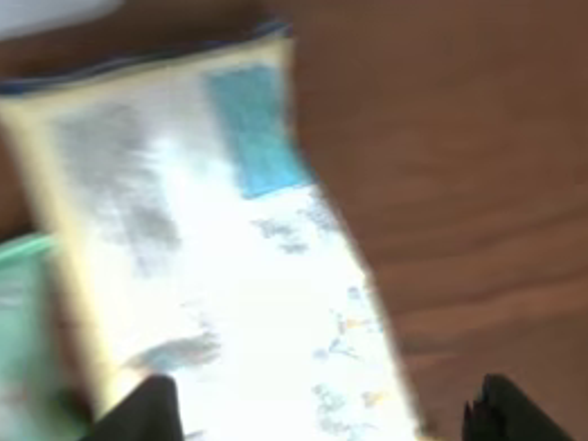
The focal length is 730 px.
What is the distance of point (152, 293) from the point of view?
11.92 inches

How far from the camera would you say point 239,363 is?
0.999 feet

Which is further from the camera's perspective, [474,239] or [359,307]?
[474,239]

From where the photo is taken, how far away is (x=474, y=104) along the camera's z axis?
0.39 meters

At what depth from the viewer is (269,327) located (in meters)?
0.31

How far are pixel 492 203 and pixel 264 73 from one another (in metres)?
0.14

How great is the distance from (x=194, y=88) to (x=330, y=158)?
0.277 ft

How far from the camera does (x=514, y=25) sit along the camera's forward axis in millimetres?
403

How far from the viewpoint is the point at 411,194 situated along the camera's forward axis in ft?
1.21

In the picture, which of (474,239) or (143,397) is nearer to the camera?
(143,397)

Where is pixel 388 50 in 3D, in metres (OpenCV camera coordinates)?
(0.051, -0.092, 0.385)

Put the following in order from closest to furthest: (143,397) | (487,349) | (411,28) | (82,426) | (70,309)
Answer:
(143,397)
(82,426)
(70,309)
(487,349)
(411,28)

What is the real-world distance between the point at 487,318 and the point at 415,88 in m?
0.12

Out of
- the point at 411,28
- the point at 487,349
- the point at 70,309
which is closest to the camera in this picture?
the point at 70,309

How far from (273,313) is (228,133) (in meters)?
0.08

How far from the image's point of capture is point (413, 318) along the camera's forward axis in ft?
1.17

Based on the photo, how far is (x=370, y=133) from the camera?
37.3cm

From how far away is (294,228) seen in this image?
1.030ft

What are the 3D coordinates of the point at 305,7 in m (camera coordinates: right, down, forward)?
(0.006, -0.114, 0.382)

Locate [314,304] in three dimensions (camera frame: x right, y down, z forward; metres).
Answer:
(0.009, 0.035, 0.314)

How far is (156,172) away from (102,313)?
0.200 ft

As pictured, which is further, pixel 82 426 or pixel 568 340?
pixel 568 340

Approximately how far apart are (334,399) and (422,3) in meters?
0.22
